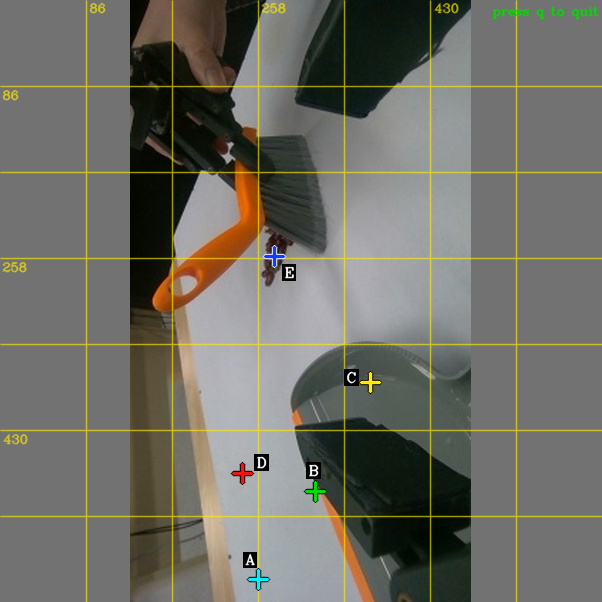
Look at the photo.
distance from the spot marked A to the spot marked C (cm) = 23
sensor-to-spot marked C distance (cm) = 21
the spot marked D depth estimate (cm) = 33
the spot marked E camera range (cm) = 34
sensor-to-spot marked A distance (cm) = 28
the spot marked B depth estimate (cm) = 24
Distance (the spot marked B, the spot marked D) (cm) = 12
